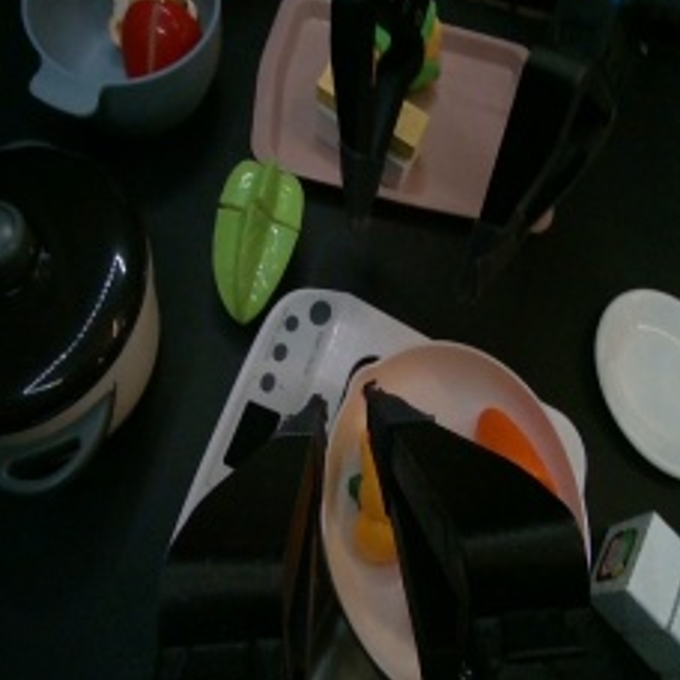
Is pixel [135, 317] more than 10 centimetres from where the picture was taken? Write 1 for yes and 0 for no. 1
Locate a lidded black pan and estimate the distance from the camera (centimetres). [43, 323], 19.1 centimetres
From where the camera stands, is the white scale at [278, 377] or pixel [222, 105] closer? It looks like the white scale at [278, 377] is nearer.
What's the distance from my viewpoint to pixel [64, 317]? I'd say 19.4 centimetres.
